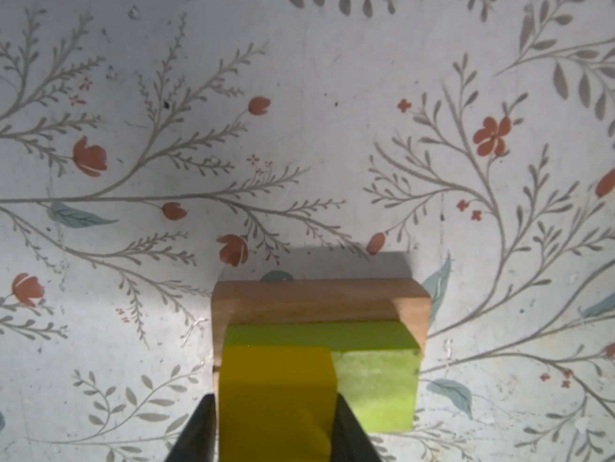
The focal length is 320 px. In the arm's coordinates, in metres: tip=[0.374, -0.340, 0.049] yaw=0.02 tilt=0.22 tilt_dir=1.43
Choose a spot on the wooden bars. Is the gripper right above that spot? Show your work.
Wooden bars: pixel (311, 299)
Going straight down, the gripper lands at: (268, 415)
Gap right in the image ≈ 0.016 m
Gap up in the image ≈ 0.026 m
Image right, in the arm's axes = (cos(yaw), sin(yaw)) = (cos(0.02), sin(0.02)) = (1.000, 0.020)
Image up, in the arm's axes = (-sin(yaw), cos(yaw)) = (-0.020, 1.000)
Move = gap right · image right + gap up · image up = 0.016 · (1.000, 0.020) + 0.026 · (-0.020, 1.000) = (0.015, 0.026) m
Target = tip + move = (0.374, -0.340) + (0.015, 0.026) = (0.389, -0.314) m
Distance to move = √(0.015² + 0.026²) = 0.030 m
Lined up (within 0.02 m)? 0.030 ≥ 0.02, so no
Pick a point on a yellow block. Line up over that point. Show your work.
Yellow block: pixel (275, 419)
Going straight down, the gripper lands at: (268, 415)
Gap right in the image ≈ 0.002 m
Gap up in the image ≈ 0.009 m
Image right, in the arm's axes = (cos(yaw), sin(yaw)) = (cos(0.02), sin(0.02)) = (1.000, 0.020)
Image up, in the arm's axes = (-sin(yaw), cos(yaw)) = (-0.020, 1.000)
Move = gap right · image right + gap up · image up = 0.002 · (1.000, 0.020) + 0.009 · (-0.020, 1.000) = (0.002, 0.009) m
Target = tip + move = (0.374, -0.340) + (0.002, 0.009) = (0.376, -0.331) m
Distance to move = √(0.002² + 0.009²) = 0.009 m
Lined up before the move (within 0.02 m)? 0.009 < 0.02, so yes
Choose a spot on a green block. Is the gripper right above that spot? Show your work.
Green block: pixel (375, 389)
Going straight down, the gripper lands at: (268, 415)
Gap right in the image ≈ 0.033 m
Gap up in the image ≈ 0.004 m
Image right, in the arm's axes = (cos(yaw), sin(yaw)) = (cos(0.02), sin(0.02)) = (1.000, 0.020)
Image up, in the arm's axes = (-sin(yaw), cos(yaw)) = (-0.020, 1.000)
Move = gap right · image right + gap up · image up = 0.033 · (1.000, 0.020) + 0.004 · (-0.020, 1.000) = (0.033, 0.005) m
Target = tip + move = (0.374, -0.340) + (0.033, 0.005) = (0.407, -0.335) m
Distance to move = √(0.033² + 0.005²) = 0.033 m
Lined up (within 0.02 m)? 0.033 ≥ 0.02, so no
